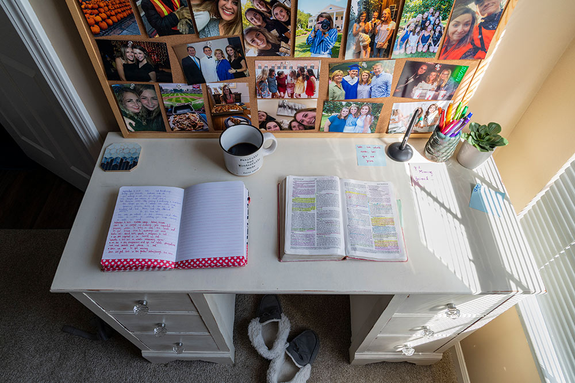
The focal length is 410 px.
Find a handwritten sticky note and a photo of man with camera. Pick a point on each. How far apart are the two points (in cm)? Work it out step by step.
Handwritten sticky note: at (487, 200), depth ≈ 94.2 cm
Photo of man with camera: at (322, 36), depth ≈ 85.7 cm
Difference across the image ≈ 51.6 cm
Depth difference = 94.2 − 85.7 = 8.5 cm
Total distance = √(difference across the image² + depth difference²) = √(51.6² + 8.5²) = 52.3 cm
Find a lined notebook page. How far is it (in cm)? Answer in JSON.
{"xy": [145, 223], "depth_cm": 86.5}
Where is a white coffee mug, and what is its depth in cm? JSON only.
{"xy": [245, 149], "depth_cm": 97.5}
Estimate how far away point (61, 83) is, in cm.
97.5
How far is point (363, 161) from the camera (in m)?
1.009
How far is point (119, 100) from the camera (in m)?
0.969
